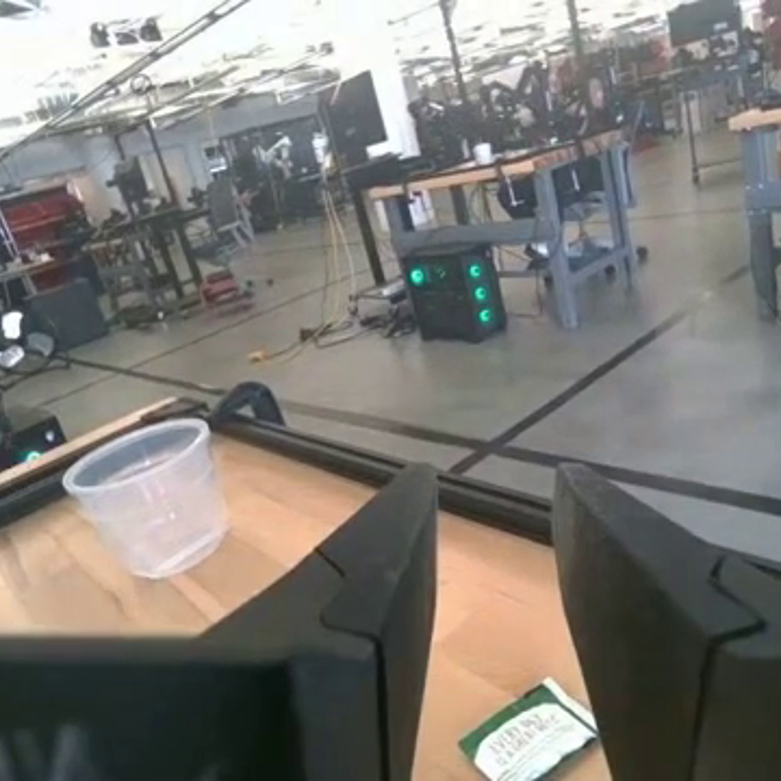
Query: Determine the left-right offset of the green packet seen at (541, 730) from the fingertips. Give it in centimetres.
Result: Right: 3.8 cm
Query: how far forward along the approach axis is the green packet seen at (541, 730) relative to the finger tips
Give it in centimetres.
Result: 13.1 cm
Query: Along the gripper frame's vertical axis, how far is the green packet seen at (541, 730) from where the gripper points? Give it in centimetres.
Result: Down: 18.5 cm
